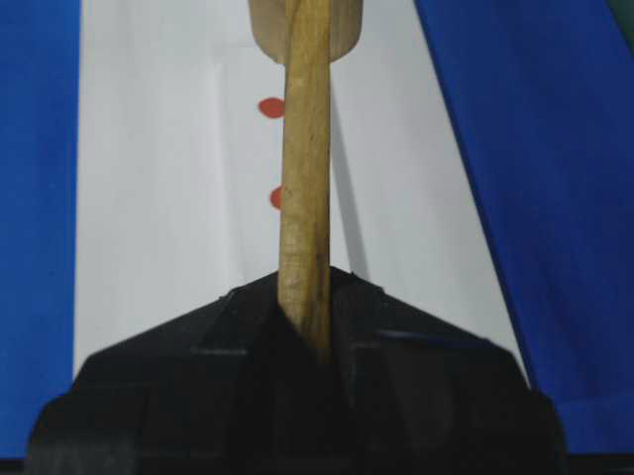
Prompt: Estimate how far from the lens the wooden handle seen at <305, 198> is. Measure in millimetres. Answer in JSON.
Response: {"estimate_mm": 127}

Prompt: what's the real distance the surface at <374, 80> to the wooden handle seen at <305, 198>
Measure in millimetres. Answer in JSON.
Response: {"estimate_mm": 305}

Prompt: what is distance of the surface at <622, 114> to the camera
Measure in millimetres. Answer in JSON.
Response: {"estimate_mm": 433}

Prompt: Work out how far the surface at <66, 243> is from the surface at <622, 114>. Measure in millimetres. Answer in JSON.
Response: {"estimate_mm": 363}

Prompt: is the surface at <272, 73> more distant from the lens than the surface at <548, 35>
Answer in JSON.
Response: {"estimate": false}

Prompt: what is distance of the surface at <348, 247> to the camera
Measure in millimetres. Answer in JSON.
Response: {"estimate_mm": 350}

